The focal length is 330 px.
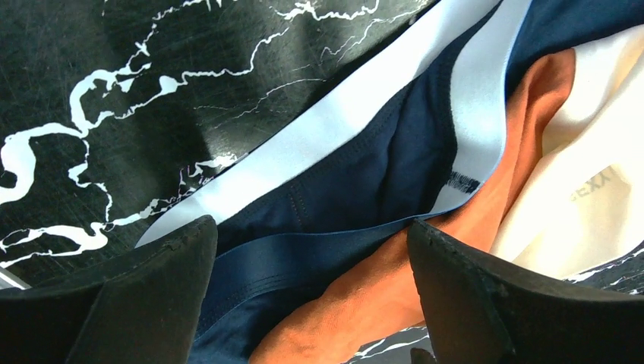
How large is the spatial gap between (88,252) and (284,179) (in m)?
0.108

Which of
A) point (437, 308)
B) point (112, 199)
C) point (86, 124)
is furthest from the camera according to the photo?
point (112, 199)

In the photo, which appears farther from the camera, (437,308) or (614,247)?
(614,247)

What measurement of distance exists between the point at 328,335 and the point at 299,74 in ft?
0.416

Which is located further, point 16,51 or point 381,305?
point 381,305

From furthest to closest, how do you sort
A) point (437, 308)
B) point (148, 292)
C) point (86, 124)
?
point (86, 124)
point (437, 308)
point (148, 292)

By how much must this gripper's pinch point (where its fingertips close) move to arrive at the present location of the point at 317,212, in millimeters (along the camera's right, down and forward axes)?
(3, -3, 26)

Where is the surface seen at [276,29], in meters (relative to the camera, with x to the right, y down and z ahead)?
(-0.015, -0.061, 0.128)

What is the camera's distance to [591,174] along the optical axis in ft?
0.494

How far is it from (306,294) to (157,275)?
4.04 inches

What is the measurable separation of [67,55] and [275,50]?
0.076 m

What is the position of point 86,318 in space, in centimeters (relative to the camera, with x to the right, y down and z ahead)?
(-4.5, 2.7, 6.4)

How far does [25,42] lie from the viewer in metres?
0.114

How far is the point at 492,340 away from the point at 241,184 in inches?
4.80

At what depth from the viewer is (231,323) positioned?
0.186 metres

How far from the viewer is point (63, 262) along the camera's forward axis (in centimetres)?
16.7

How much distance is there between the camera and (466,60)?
13.8 cm

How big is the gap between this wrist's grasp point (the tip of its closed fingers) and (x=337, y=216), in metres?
0.030

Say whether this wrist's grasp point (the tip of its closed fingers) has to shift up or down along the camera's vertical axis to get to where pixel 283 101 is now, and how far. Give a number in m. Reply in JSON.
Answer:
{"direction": "up", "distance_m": 0.054}

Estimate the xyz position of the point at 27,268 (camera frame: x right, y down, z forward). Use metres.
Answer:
(-0.147, 0.042, 0.165)

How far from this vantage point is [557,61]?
145 millimetres

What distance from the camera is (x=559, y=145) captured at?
15.0 cm

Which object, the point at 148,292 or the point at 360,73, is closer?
the point at 148,292

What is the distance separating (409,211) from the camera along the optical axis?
0.545 ft

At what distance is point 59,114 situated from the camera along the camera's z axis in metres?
0.129

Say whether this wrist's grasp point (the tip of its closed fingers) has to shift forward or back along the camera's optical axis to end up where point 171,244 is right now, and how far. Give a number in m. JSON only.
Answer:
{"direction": "back", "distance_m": 0.044}

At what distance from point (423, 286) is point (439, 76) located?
0.090 m
